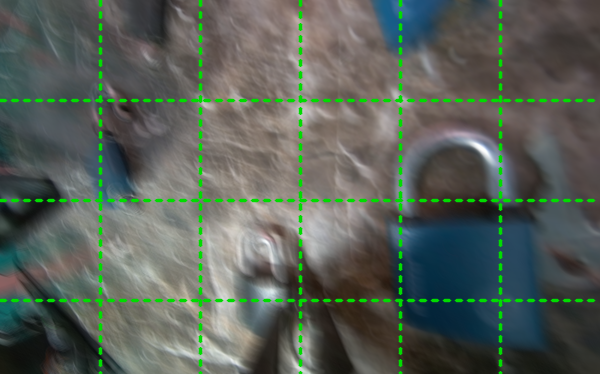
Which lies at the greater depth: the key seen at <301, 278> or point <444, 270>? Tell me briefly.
It would be the key seen at <301, 278>.
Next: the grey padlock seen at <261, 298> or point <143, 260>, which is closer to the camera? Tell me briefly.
The grey padlock seen at <261, 298> is closer.
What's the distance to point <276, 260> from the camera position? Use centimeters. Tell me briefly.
Close to 10.6 cm.
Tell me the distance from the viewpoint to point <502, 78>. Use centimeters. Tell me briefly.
It's about 6.5 cm away.
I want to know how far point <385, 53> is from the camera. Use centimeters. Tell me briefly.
It's roughly 8.0 cm from the lens.
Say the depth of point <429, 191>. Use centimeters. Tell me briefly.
Looks like 7.7 cm.
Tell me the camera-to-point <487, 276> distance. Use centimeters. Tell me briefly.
Approximately 6.1 cm.
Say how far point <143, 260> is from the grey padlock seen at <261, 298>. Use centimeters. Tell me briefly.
approx 14.8 cm
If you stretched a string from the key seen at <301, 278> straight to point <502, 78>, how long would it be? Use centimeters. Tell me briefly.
~10.5 cm
